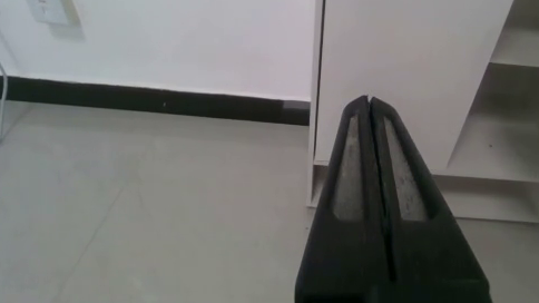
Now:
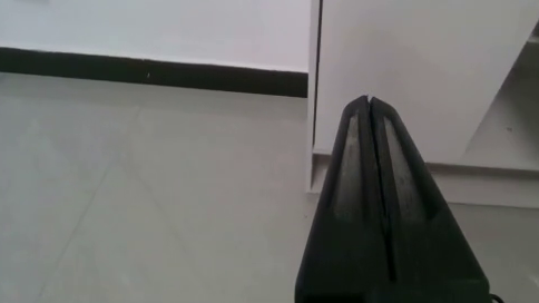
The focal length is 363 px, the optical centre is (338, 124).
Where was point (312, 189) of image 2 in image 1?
[312, 203]
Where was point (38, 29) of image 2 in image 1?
[71, 63]
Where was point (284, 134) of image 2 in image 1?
[287, 156]
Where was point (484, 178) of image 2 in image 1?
[472, 195]
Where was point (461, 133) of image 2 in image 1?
[445, 144]
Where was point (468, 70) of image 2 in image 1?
[445, 85]
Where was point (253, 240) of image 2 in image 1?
[257, 248]
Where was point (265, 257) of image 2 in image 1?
[268, 264]
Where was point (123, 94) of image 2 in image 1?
[140, 121]
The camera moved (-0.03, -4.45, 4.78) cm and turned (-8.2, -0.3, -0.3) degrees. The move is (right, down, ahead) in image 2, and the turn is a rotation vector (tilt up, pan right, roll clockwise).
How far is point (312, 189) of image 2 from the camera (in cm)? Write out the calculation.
In image 1: (312, 203)
Lens distortion: small
Without the rotation = (312, 203) rotated by (8.2, 0.3, 0.3) degrees = (314, 150)
Shift in y = 150 − 189 = -39 px
Pixels from centre = 150 − 124 = 26 px
Depth = (focal length × move down − pixels from centre × move ahead) ÷ shift = (363 × (-4.45) − 26 × 4.78) ÷ (-39) = (-1615.35 − 124.28) ÷ (-39) = -1739.63 ÷ (-39) = 44.6 cm
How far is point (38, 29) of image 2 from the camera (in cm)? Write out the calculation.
In image 1: (71, 63)
Lens distortion: small
Without the rotation = (71, 63) rotated by (8.2, 0.3, 0.3) degrees = (65, 7)
Shift in x = 65 − 38 = 27 px
Pixels from centre = 65 − 338 = -273 px
Depth = (focal length × move right − pixels from centre × move ahead) ÷ shift = (363 × (-0.03) − (-273) × 4.78) ÷ 27 = (-10.89 − (-1304.94)) ÷ 27 = 1294.05 ÷ 27 = 47.9 cm
